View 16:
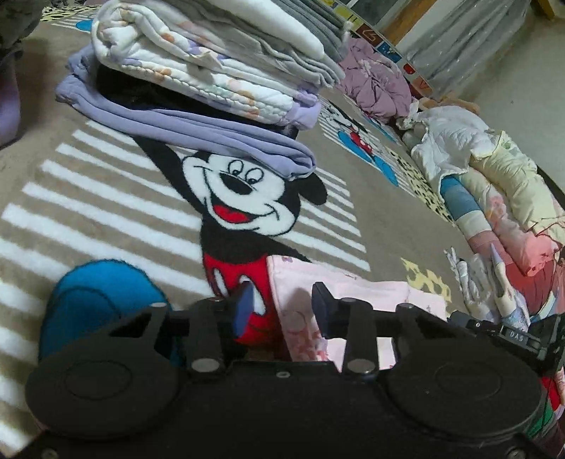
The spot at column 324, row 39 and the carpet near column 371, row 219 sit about 22.7 centimetres from each other.
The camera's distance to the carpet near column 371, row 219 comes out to 33.4 centimetres.
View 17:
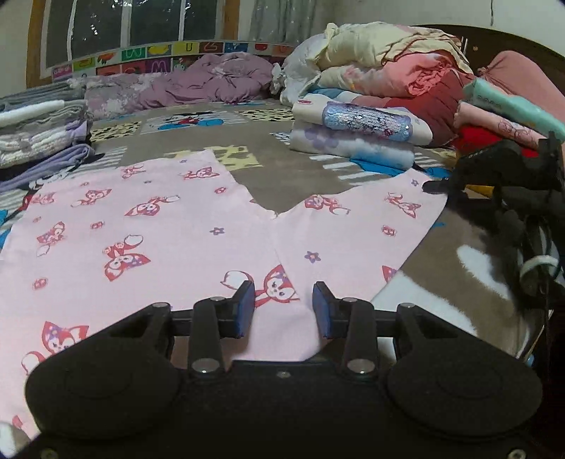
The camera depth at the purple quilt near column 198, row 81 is 125.4 centimetres.
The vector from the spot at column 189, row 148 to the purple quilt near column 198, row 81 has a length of 111.2 centimetres.
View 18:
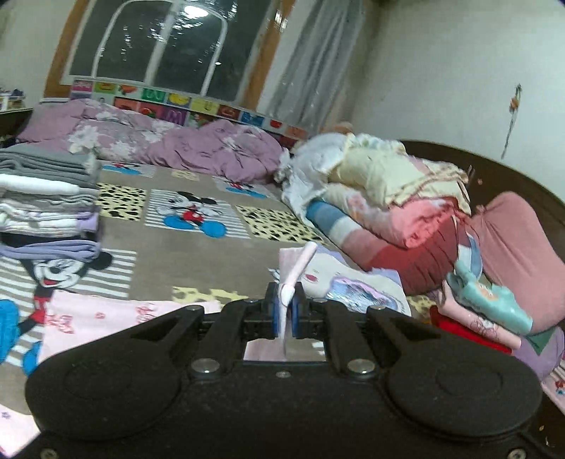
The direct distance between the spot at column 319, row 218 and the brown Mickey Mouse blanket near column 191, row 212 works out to 46.6 centimetres.
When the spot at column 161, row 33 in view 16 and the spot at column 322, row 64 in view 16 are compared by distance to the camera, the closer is the spot at column 161, row 33 in view 16.
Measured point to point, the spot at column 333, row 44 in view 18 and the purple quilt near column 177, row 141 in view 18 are 131.4 centimetres apart.
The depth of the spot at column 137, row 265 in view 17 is 16.5 centimetres.
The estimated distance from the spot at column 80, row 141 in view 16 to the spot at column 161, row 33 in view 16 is 10.1 centimetres.
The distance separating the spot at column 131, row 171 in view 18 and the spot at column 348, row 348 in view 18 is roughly 116.7 centimetres.
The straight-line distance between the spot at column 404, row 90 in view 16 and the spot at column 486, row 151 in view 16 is 64.0 centimetres.
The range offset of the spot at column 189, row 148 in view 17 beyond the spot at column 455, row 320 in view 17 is 29.0 centimetres.
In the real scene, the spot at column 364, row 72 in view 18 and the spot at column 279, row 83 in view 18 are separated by 72.8 centimetres, point to point.
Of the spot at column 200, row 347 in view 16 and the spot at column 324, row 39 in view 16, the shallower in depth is the spot at column 200, row 347 in view 16.
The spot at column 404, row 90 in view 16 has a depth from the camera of 114.8 centimetres.
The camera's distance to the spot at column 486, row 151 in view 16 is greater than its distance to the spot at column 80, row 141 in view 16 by 56.0 centimetres.
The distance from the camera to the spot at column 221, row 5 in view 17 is 129.2 centimetres.
